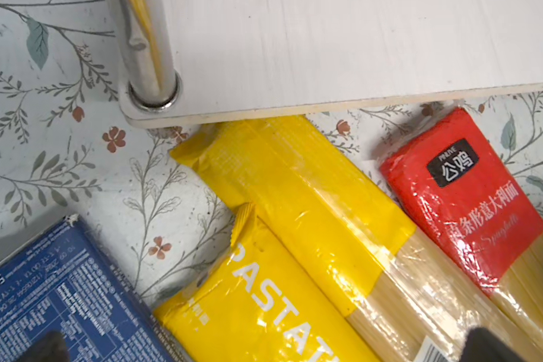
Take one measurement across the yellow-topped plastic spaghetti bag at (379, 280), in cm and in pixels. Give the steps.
True size: about 7.5 cm
Edges: (345, 315), (425, 234)
Size in pixels = sqrt((425 - 345)^2 + (315 - 234)^2) = 114 px
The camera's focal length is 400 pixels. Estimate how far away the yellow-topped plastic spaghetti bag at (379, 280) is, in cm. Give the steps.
Depth = focal length * true size / size in pixels = 400 * 7.5 / 114 = 26.3 cm
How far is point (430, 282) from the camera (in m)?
0.27
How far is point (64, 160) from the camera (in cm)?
27.8
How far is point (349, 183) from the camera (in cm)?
27.6
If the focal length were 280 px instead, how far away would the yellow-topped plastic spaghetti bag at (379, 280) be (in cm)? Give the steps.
Depth = focal length * true size / size in pixels = 280 * 7.5 / 114 = 18.4 cm
